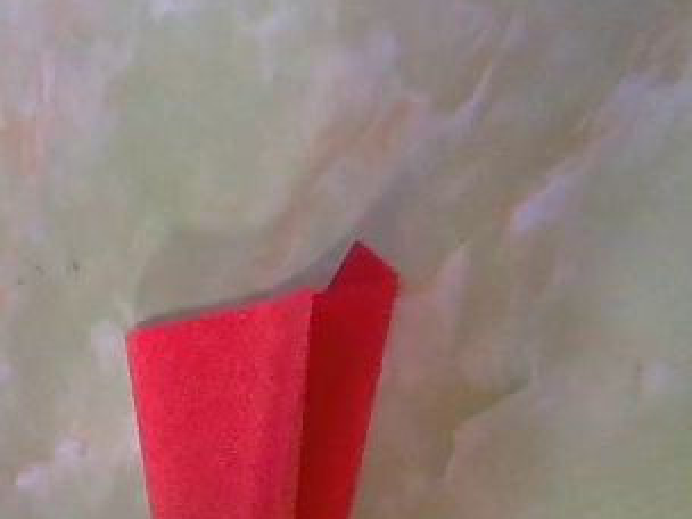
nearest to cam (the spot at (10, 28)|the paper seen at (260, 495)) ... The paper seen at (260, 495)
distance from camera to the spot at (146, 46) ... 0.226m
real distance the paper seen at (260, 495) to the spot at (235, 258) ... 0.056m
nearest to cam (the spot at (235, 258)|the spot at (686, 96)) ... The spot at (686, 96)
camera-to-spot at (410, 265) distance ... 0.182m
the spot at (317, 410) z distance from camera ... 0.191m
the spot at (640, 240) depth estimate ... 0.157m
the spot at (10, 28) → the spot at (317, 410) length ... 0.153m
